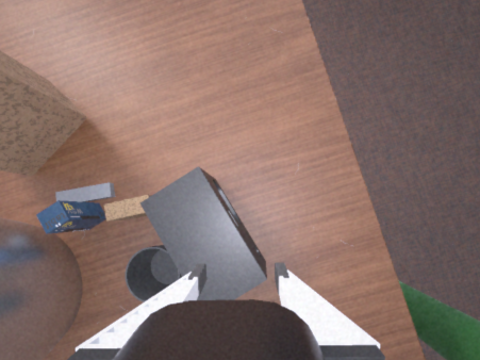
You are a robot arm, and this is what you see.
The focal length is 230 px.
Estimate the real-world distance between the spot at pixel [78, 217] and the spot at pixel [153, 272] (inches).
4.1

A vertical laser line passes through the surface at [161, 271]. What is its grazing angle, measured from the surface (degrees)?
90

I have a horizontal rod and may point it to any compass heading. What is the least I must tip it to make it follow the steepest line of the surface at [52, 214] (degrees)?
0

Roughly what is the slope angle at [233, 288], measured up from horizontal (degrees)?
0

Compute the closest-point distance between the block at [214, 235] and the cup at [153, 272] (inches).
0.4

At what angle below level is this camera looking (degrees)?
80

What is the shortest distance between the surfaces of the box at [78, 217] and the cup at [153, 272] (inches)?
2.9

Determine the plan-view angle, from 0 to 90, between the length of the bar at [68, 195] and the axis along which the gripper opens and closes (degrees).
8

